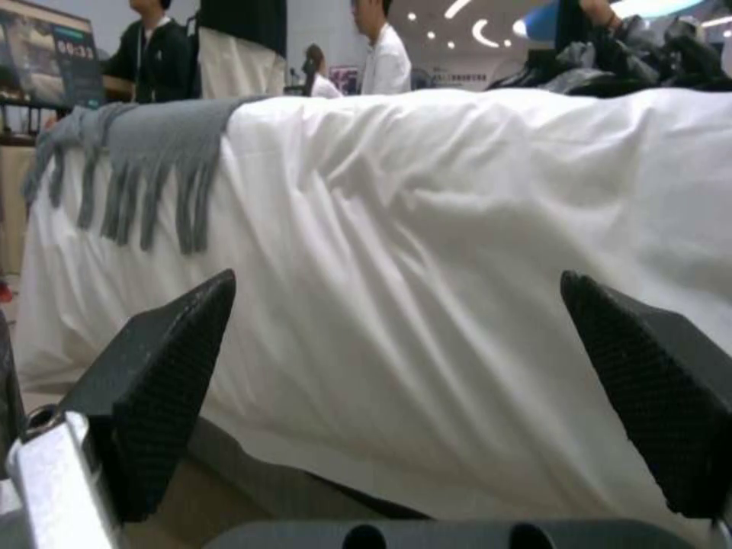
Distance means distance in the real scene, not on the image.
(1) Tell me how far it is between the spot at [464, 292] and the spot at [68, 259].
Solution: 55.1 cm
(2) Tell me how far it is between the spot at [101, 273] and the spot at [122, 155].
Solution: 12.4 cm
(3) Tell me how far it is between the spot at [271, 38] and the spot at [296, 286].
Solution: 107.6 cm
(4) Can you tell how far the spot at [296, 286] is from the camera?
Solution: 39.7 cm
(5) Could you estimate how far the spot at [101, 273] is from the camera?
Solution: 50.1 cm
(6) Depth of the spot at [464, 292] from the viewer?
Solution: 32.2 cm
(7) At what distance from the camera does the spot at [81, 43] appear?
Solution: 172.5 cm
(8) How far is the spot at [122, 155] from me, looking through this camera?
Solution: 50.7 cm
